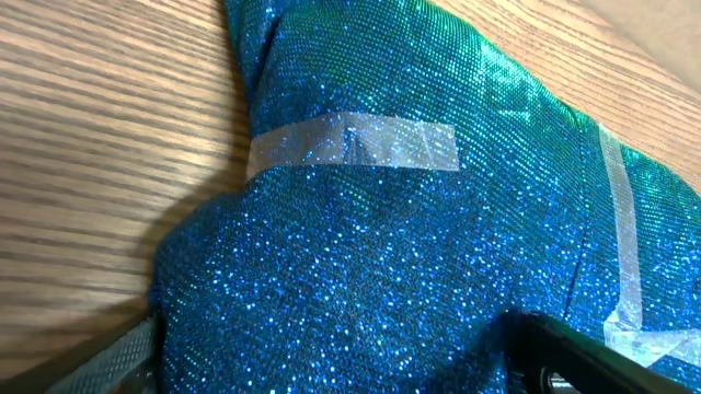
Input: How far am I from the tape strip, measured at the fingertips?
Output: The gap is 48 mm.
